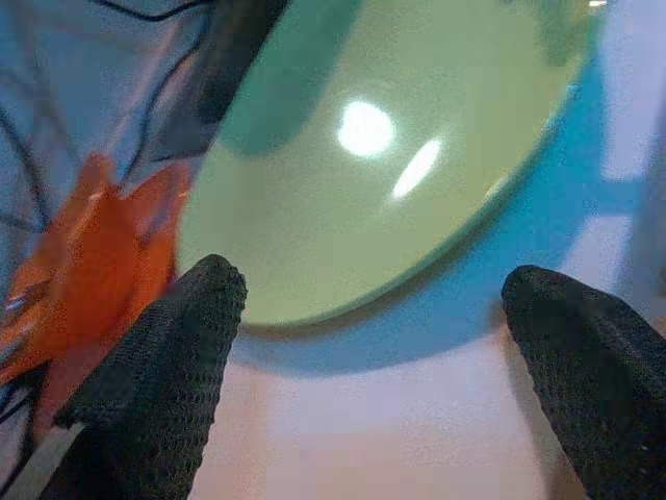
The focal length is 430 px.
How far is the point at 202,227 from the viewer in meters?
0.251

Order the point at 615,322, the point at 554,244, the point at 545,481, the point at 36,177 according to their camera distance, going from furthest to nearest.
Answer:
1. the point at 36,177
2. the point at 554,244
3. the point at 545,481
4. the point at 615,322

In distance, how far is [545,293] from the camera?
0.083 meters

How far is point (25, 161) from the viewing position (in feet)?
1.498

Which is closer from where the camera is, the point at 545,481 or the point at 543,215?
the point at 545,481

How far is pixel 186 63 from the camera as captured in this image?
51.6cm

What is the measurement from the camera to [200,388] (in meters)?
0.077

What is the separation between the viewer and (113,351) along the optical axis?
0.066m

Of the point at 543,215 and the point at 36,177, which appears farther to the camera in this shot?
the point at 36,177

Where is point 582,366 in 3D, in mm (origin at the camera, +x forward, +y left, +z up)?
(70, -41, -19)

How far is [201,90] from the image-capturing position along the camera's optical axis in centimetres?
45.1

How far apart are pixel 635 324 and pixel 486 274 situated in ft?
0.174

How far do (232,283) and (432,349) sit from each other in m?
0.063

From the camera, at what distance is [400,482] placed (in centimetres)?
11.1

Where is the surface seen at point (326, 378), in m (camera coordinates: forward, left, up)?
(0.144, 0.003, -0.044)

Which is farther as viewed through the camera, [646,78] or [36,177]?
[36,177]

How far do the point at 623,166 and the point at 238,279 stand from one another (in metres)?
0.106

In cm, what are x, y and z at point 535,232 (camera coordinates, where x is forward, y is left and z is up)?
(11.8, -5.6, 0.5)

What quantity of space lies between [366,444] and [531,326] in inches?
2.42

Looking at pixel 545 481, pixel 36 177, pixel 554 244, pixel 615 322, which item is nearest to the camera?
pixel 615 322

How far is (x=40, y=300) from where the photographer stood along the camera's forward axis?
0.261m

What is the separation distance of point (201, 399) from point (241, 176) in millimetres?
192

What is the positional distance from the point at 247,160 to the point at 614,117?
192 millimetres
